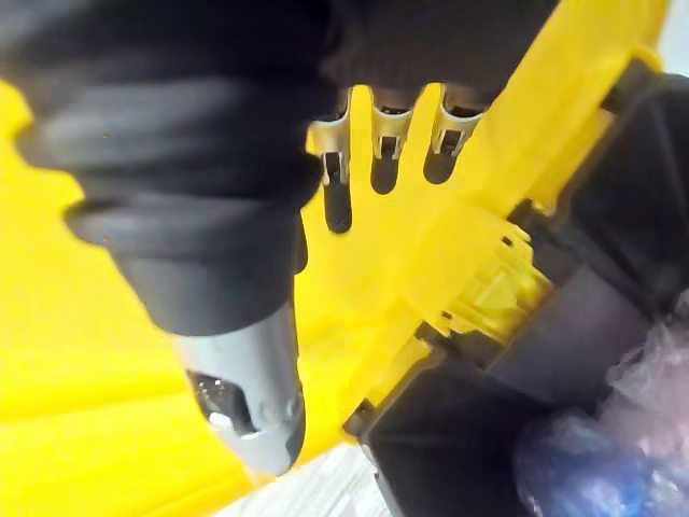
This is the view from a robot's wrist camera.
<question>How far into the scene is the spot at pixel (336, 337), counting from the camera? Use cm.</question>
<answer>24.0cm.</answer>
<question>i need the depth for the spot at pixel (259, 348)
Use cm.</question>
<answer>It's about 5.9cm away.</answer>
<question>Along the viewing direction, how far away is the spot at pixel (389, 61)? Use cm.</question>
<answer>It's 7.1cm away.</answer>
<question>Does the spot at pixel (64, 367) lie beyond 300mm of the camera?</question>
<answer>no</answer>
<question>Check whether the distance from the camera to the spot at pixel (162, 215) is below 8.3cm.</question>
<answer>yes</answer>
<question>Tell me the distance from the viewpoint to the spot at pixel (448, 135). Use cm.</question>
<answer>Looks like 13.4cm.</answer>
